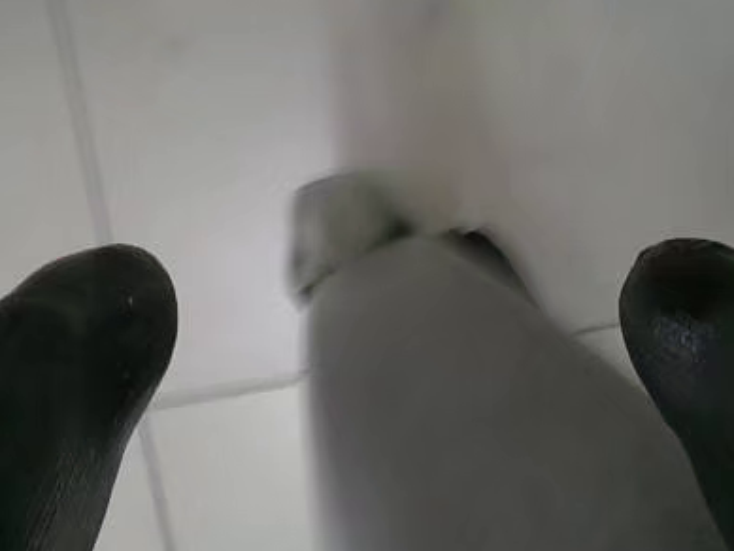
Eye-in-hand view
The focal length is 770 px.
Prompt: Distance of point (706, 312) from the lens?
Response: 85mm

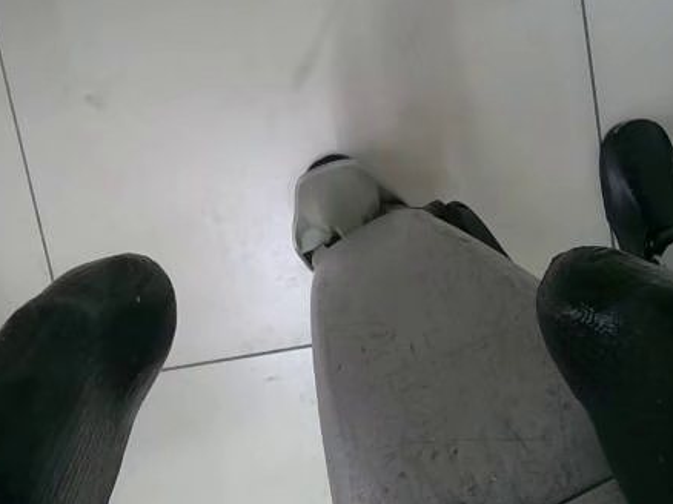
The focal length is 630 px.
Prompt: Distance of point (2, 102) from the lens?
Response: 598mm

